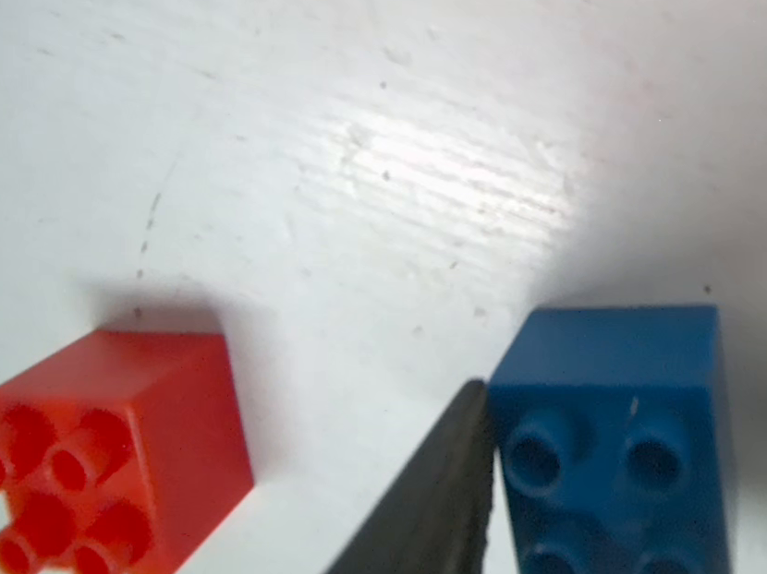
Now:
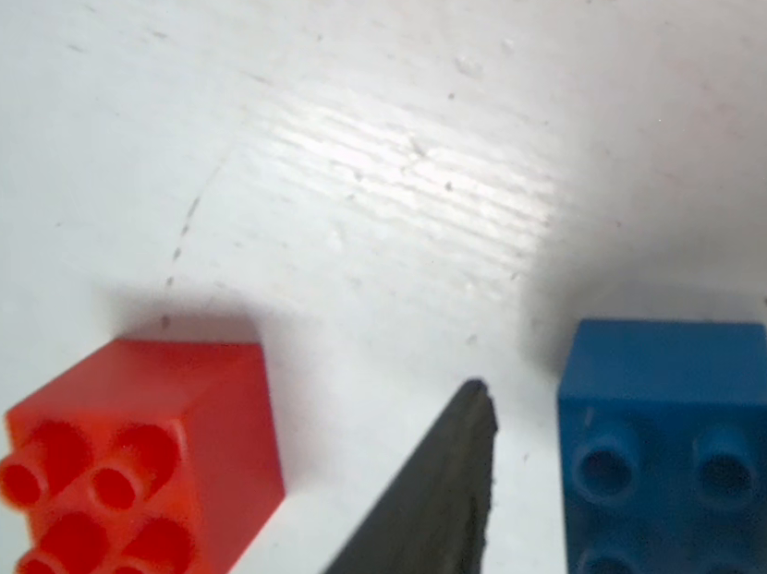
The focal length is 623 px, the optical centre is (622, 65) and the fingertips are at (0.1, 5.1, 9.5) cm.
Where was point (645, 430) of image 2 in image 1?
[575, 417]
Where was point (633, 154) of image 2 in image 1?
[562, 138]
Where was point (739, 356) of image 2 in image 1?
[671, 339]
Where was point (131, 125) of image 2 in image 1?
[97, 123]
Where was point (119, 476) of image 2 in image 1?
[72, 459]
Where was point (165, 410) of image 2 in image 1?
[118, 396]
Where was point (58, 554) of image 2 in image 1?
[26, 533]
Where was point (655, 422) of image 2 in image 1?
[585, 408]
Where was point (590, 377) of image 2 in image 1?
[520, 364]
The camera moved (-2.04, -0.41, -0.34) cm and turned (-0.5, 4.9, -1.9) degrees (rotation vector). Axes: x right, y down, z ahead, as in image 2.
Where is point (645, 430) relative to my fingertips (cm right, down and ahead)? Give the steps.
Match in image 1: (575, 417)
Lens distortion: small
Corrected for the turn = (575, 417) rotated by (0.5, -4.9, 1.9) degrees = (510, 411)
Parallax in x = 510 − 645 = -135 px
Pixels from centre = 510 − 622 = -112 px
Depth = (focal length × move right − pixels from centre × move ahead) ÷ parallax = (623 × (-2.04) − (-112) × (-0.34)) ÷ (-135) = (-1270.92 − 38.08) ÷ (-135) = -1309 ÷ (-135) = 9.7 cm
Right of the camera ≈ 0.3 cm
Down from the camera ≈ 5.3 cm
From the fingertips = (right, down, depth) − fingertips = (0.3, 5.3, 9.7) − (0.1, 5.1, 9.5) = (0.2, 0.2, 0.2) cm
Between the fingers? yes
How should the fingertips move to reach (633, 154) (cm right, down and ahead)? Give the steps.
Match in image 1: (562, 138)
Lens distortion: small
Corrected for the turn = (562, 138) rotated by (0.5, -4.9, 1.9) degrees = (505, 130)
Parallax in x = 505 − 633 = -128 px
Pixels from centre = 505 − 622 = -117 px
Depth = (focal length × move right − pixels from centre × move ahead) ÷ parallax = (623 × (-2.04) − (-117) × (-0.34)) ÷ (-128) = (-1270.92 − 39.78) ÷ (-128) = -1310.7 ÷ (-128) = 10.2 cm
Right of the camera = (x − centre x) × depth ÷ focal length = (633 − 622) × 10.2 ÷ 623 = 0.2 cm
Down from the camera = (y − centre y) × depth ÷ focal length = (154 − 65) × 10.2 ÷ 623 = 1.5 cm
From the fingertips = (right, down, depth) − fingertips = (0.2, 1.5, 10.2) − (0.1, 5.1, 9.5) = (0.1, -3.6, 0.7) cm
Between the fingers? no
